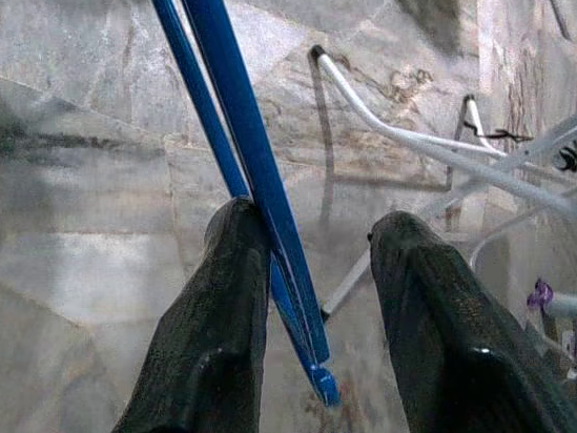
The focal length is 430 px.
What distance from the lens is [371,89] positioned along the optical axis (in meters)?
1.024

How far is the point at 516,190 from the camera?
62.0cm

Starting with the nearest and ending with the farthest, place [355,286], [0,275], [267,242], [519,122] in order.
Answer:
[267,242], [0,275], [355,286], [519,122]

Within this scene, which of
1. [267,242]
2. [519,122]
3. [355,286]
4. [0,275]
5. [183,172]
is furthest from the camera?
[519,122]

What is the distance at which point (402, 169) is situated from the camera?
3.531 ft

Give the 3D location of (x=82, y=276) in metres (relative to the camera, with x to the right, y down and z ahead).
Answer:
(-0.336, 0.098, 0.689)

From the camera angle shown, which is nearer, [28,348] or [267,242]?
[267,242]

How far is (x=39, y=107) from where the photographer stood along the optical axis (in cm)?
65.7

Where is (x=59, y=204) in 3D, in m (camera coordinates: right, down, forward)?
(-0.365, -0.019, 0.671)

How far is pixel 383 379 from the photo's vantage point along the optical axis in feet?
3.383

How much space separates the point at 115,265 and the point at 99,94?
11.34 inches

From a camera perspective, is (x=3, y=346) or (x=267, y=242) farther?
(x=3, y=346)

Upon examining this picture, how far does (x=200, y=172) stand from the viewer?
0.792 metres

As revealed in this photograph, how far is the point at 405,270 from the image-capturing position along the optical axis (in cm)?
7.6

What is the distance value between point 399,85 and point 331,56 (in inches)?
8.56

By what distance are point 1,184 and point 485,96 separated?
48.63 inches

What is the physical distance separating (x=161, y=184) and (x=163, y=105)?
142 mm

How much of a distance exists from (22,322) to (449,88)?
3.700ft

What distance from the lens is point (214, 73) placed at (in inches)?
2.68

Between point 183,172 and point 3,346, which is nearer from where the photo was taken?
point 3,346

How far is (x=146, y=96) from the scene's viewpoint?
74.2 centimetres

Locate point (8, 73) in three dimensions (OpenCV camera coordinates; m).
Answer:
(-0.425, -0.218, 0.637)

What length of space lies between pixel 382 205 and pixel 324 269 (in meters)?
0.228
